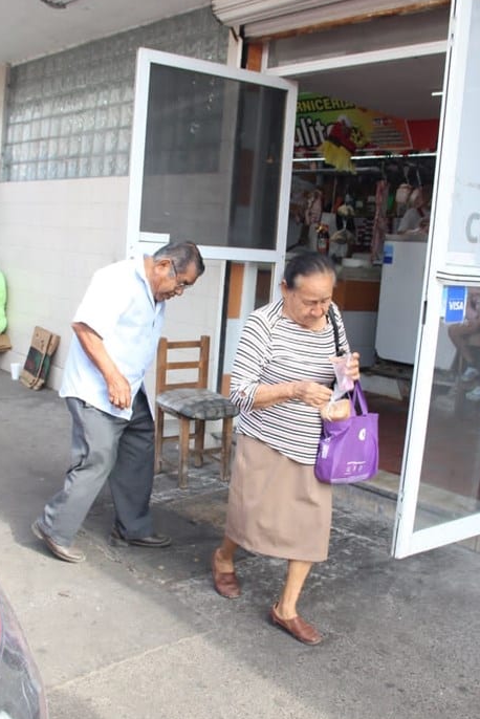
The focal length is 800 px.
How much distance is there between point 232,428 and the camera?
5616mm

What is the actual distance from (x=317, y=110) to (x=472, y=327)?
14.7 ft

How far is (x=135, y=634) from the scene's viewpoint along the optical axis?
3209 mm

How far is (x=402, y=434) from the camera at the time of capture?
616cm

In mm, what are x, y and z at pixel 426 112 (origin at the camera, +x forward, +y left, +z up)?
(7326, -1717, 2278)

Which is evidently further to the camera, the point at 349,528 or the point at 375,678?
the point at 349,528

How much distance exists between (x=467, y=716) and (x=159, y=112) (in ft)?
12.1

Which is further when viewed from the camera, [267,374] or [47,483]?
[47,483]

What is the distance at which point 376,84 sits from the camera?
244 inches

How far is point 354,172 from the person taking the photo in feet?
28.0

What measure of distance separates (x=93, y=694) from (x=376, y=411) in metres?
4.61

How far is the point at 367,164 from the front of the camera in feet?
28.3

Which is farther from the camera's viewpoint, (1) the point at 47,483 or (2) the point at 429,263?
(1) the point at 47,483

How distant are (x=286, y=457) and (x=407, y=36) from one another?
286 cm

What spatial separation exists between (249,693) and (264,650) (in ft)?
1.01

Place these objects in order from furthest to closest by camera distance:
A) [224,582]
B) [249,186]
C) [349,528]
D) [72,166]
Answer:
[72,166], [249,186], [349,528], [224,582]

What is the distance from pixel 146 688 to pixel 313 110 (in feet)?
20.1

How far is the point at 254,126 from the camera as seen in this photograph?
5424 mm

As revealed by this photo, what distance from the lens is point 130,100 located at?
678cm

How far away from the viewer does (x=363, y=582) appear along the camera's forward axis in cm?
385

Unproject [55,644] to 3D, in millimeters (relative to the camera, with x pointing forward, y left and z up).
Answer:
(3101, 717, -1103)

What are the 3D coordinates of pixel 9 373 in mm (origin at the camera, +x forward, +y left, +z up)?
(8613, 2478, -152)

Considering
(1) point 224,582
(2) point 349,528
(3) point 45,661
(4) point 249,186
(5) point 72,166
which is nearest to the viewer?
(3) point 45,661
